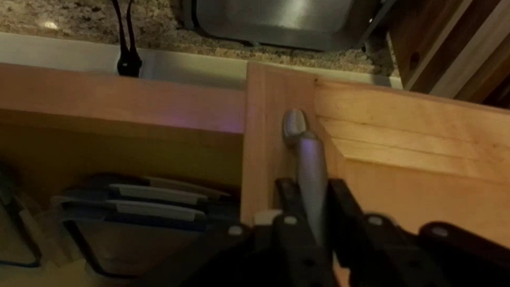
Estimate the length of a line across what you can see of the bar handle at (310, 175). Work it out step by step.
Real size ≈ 1.3 cm
Endpoints: (297, 180), (326, 171)
Apparent size = sqrt((326 - 297)^2 + (180 - 171)^2) = 30 px
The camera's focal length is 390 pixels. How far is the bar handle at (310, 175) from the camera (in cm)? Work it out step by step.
Distance from the camera = focal length * real size / apparent size = 390 * 1.3 / 30 = 16.9 cm
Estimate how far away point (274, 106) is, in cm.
20.8
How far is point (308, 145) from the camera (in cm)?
17.0
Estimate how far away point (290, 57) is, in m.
0.76
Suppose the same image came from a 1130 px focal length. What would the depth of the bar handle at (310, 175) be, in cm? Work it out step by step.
Distance from the camera = focal length * real size / apparent size = 1130 * 1.3 / 30 = 49.0 cm
